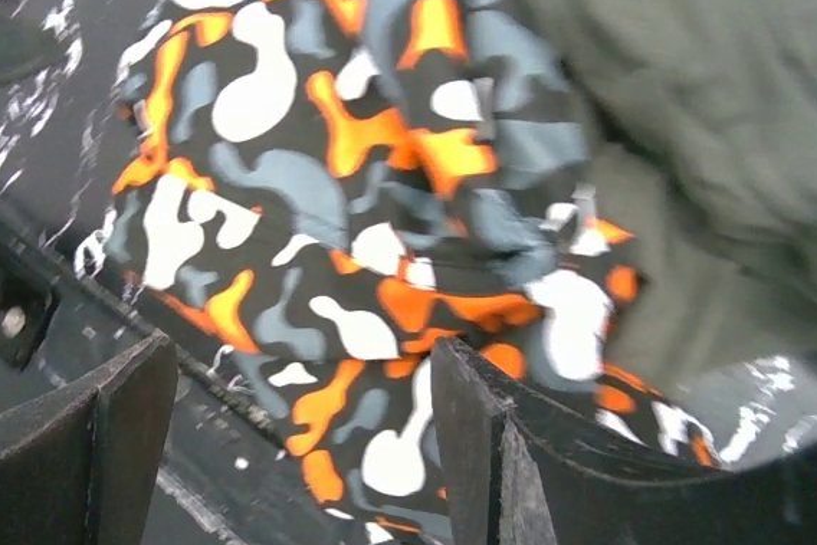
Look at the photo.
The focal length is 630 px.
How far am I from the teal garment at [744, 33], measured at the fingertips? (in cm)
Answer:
17.8 cm.
